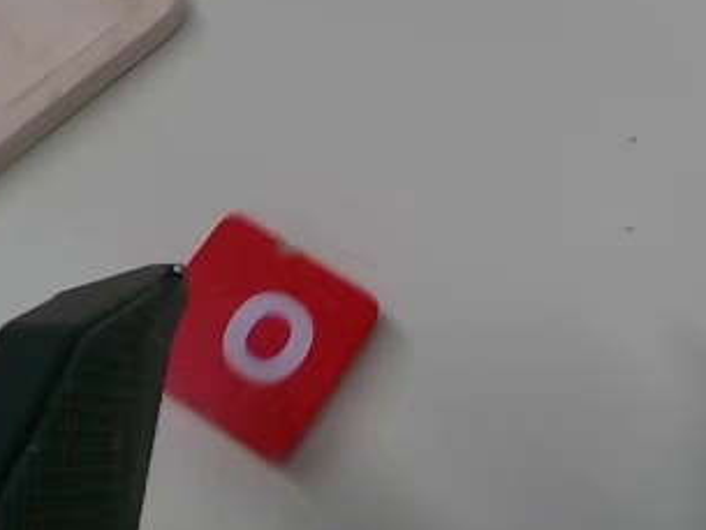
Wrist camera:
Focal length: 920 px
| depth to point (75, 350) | 7.6 cm |
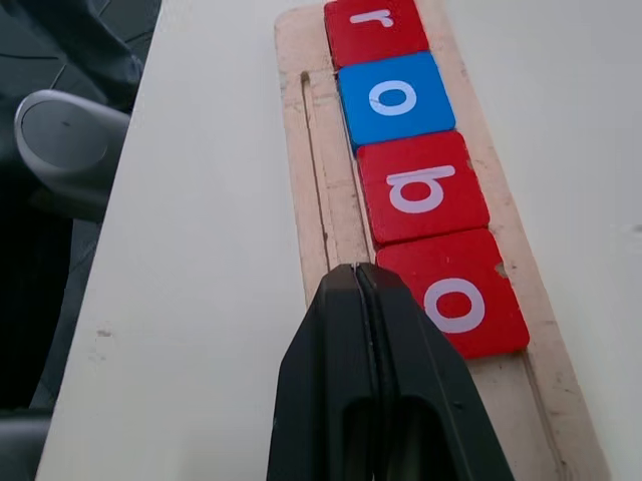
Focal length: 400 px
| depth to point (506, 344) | 10.0 cm |
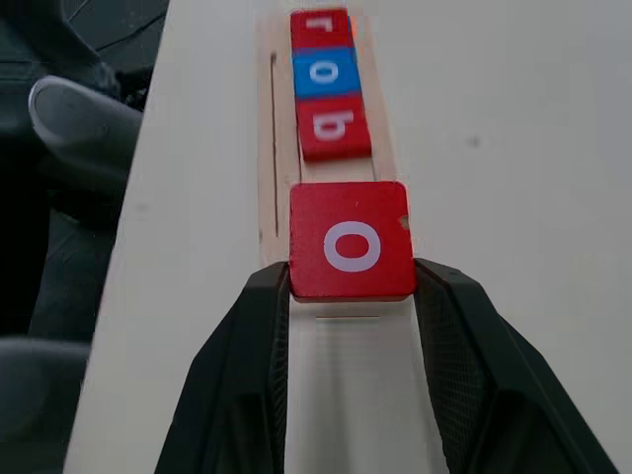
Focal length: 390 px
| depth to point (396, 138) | 19.3 cm |
